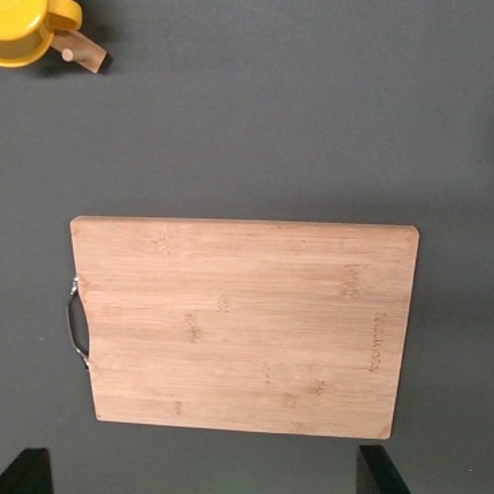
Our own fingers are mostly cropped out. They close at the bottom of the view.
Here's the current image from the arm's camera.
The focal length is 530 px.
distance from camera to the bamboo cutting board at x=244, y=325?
Roughly 53.1 cm

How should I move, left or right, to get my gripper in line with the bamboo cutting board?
Right

